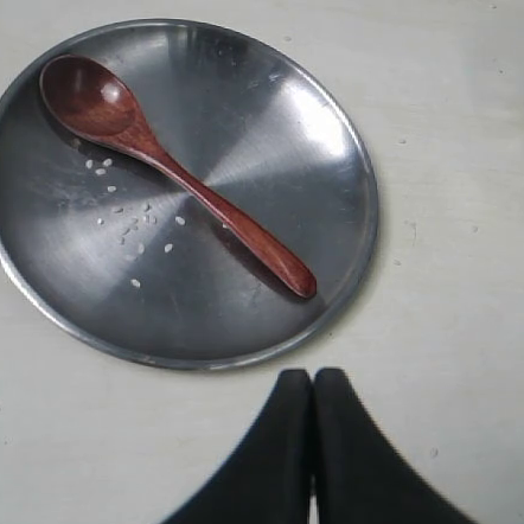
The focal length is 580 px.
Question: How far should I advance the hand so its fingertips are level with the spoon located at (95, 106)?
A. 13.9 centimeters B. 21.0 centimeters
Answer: B. 21.0 centimeters

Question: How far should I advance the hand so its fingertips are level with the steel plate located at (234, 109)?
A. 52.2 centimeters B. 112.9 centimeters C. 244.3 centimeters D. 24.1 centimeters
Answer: D. 24.1 centimeters

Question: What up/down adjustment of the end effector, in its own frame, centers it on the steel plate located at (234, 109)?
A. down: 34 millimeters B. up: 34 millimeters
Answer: B. up: 34 millimeters

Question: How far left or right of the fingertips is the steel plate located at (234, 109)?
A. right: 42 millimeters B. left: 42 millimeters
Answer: B. left: 42 millimeters

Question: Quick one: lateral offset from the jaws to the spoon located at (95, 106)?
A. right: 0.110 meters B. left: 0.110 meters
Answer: B. left: 0.110 meters

